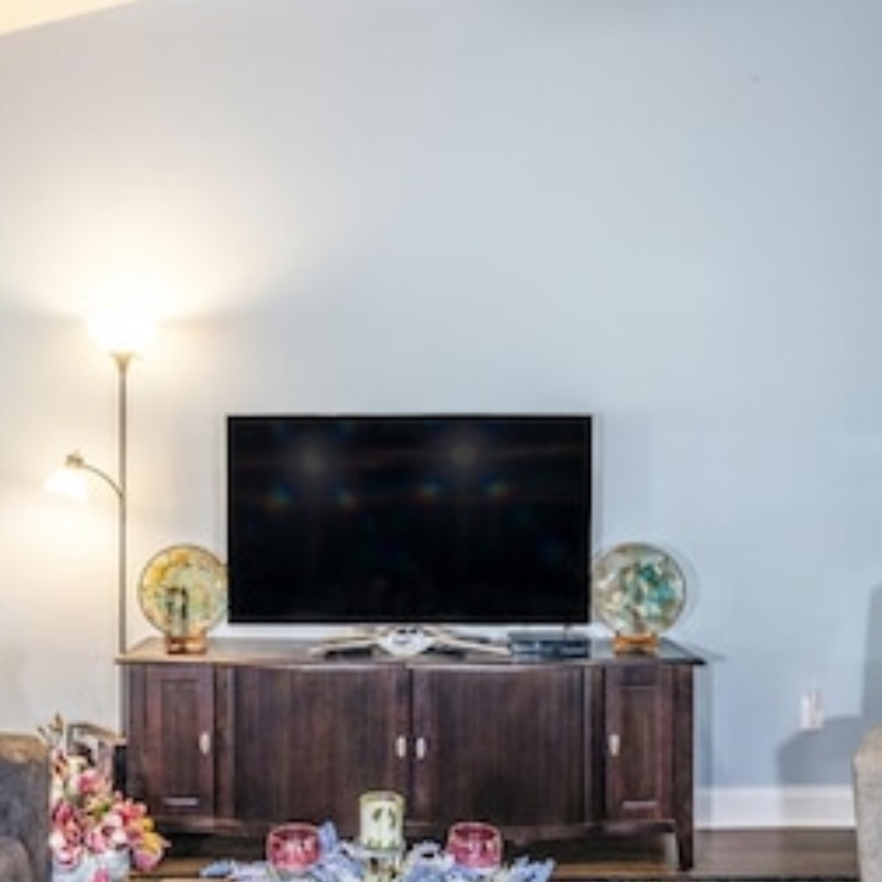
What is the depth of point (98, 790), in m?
2.832
